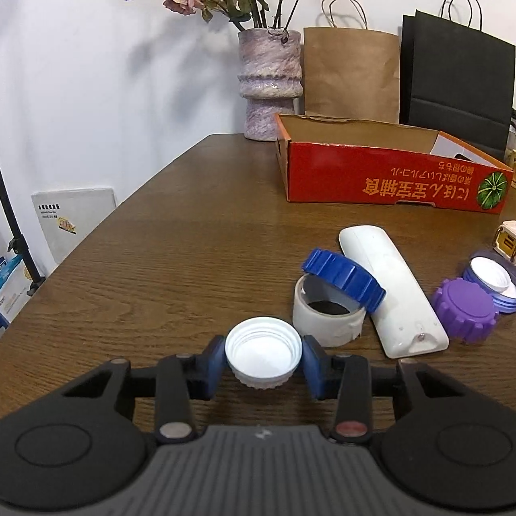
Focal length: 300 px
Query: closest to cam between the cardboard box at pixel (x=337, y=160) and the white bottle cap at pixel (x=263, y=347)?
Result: The white bottle cap.
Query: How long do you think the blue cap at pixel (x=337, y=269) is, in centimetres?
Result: Approximately 5.0 cm.
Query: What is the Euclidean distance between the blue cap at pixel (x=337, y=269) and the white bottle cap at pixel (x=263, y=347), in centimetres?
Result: Approximately 5.9 cm.
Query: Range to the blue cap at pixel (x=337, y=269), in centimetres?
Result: Approximately 16.2 cm.
